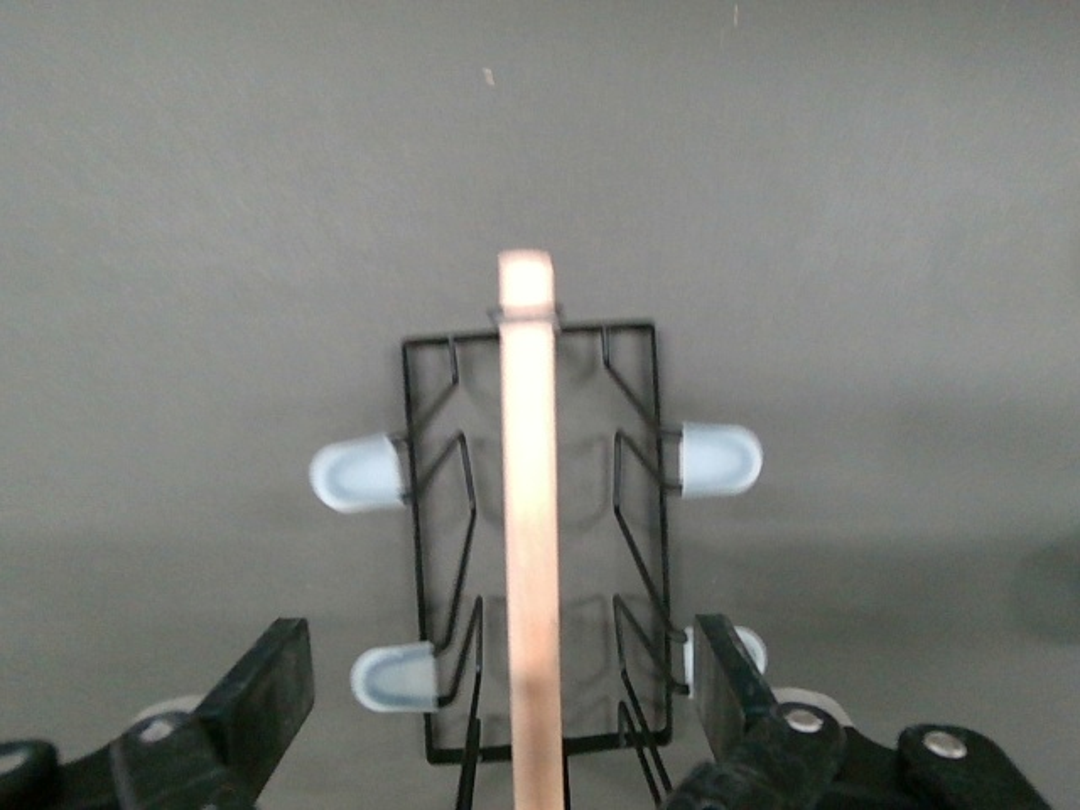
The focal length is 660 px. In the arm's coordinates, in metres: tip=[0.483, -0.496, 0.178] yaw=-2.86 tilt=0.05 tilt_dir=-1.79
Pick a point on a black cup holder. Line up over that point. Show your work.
Black cup holder: pixel (660, 507)
Where the gripper would land: (505, 644)
Error right in the image ≈ 0.076 m
Error up in the image ≈ 0.003 m
Image right, in the arm's axes = (cos(yaw), sin(yaw)) = (cos(-2.86), sin(-2.86)) = (-0.961, -0.278)
Image up, in the arm's axes = (-sin(yaw), cos(yaw)) = (0.278, -0.961)
Move = error right × image right + error up × image up = 0.076 × (-0.961, -0.278) + 0.003 × (0.278, -0.961) = (-0.072, -0.024) m
New position = tip + move = (0.483, -0.496) + (-0.072, -0.024) = (0.411, -0.520) m
Distance to move = √((-0.072)² + (-0.024)²) = 0.076 m
Lined up already (within 0.02 m)? 0.076 ≥ 0.02, so no
